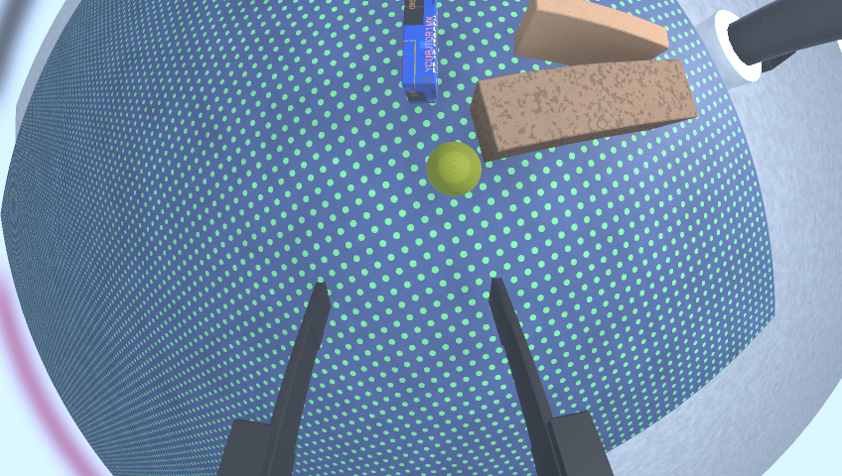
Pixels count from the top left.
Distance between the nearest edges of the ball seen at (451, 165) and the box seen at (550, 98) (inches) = 0.2
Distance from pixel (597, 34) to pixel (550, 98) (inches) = 2.7
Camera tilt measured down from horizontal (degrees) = 80
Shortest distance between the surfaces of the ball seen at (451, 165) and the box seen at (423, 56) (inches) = 1.4
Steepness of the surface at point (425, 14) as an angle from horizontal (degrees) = 0
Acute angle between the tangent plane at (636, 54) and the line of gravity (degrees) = 0
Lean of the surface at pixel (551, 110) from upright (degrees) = 90
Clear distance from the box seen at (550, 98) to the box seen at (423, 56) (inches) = 1.0
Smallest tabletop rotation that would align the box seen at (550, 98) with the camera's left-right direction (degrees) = 14
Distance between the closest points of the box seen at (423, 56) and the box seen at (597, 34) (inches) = 2.5
